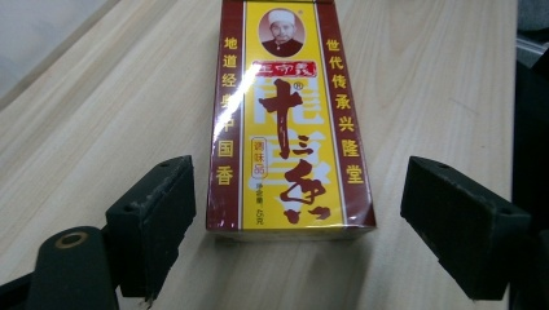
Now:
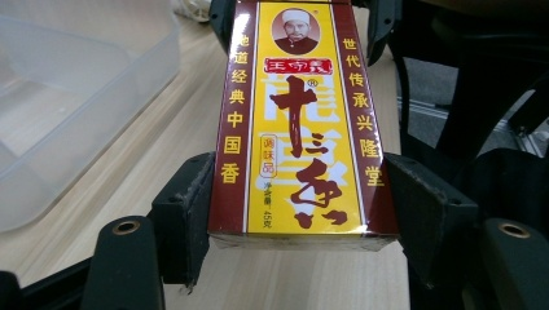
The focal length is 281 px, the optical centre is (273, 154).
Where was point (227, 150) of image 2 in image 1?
moved
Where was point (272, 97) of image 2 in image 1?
moved
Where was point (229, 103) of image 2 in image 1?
moved
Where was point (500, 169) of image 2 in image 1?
out of view
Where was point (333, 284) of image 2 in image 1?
[398, 242]
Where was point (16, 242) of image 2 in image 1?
out of view
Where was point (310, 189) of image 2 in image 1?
moved
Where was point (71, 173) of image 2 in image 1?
[38, 48]
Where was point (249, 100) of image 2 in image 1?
moved
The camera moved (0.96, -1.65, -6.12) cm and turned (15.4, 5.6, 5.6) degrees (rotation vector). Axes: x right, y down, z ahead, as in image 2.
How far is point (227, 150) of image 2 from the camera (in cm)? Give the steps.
Same point in image 1: it moved, so can't triangulate
Depth ~ 8.6 cm
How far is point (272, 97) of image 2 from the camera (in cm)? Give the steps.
Same point in image 1: it moved, so can't triangulate
Depth ~ 9.4 cm
